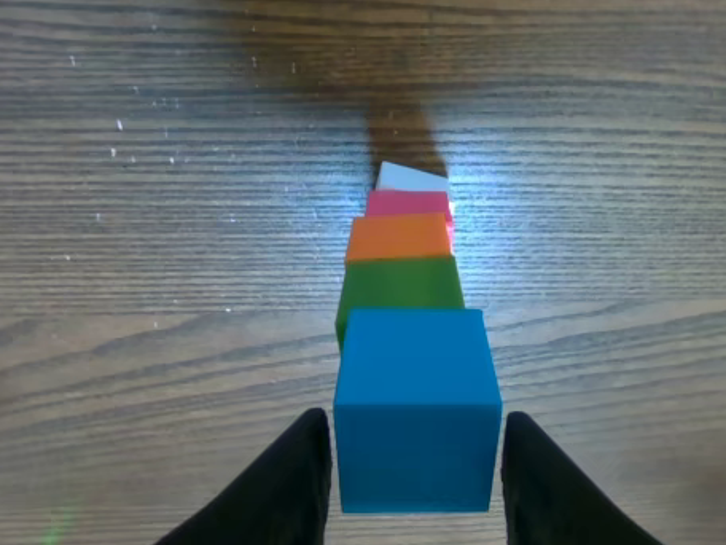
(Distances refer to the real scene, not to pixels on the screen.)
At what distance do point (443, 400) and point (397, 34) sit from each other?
0.134 meters

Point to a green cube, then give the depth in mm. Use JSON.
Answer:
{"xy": [400, 284], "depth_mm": 116}

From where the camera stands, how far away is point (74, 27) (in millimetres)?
178

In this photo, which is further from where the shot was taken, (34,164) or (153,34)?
(34,164)

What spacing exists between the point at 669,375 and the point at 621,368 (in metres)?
0.024

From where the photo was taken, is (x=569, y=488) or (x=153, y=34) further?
(x=153, y=34)

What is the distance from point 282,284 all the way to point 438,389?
0.476 feet

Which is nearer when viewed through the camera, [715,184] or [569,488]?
[569,488]

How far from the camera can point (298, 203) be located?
0.660 feet

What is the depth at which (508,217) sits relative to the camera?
0.648 feet

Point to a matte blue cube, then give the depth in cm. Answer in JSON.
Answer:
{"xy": [416, 407], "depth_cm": 7.9}

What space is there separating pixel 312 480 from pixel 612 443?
0.220 metres

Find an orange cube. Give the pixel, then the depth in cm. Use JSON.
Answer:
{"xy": [398, 236], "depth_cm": 13.2}

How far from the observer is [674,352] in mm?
222

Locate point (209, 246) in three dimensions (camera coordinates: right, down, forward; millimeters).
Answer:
(-60, -10, 212)

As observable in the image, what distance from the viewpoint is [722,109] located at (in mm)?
173

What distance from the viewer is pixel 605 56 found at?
0.168 m

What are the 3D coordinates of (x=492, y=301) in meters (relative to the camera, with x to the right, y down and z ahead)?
(0.055, 0.012, 0.215)

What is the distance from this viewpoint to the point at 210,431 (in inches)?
10.19

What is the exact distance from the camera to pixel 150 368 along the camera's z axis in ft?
0.796

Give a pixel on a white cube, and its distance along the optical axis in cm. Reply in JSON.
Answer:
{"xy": [411, 177], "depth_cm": 19.0}
